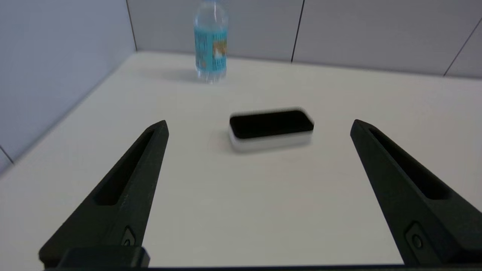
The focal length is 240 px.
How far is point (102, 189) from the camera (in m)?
0.08
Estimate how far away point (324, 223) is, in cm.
28.3
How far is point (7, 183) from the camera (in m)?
0.30
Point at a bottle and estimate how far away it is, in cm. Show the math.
Position in the image: (211, 15)
Endpoints: (194, 41), (226, 41)
Apparent span = 226 - 194 = 32 px
Physical span ≈ 6.1 cm
Distance from the camera = focal length · physical span / apparent span = 240 · 6.1 / 32 = 45.8 cm
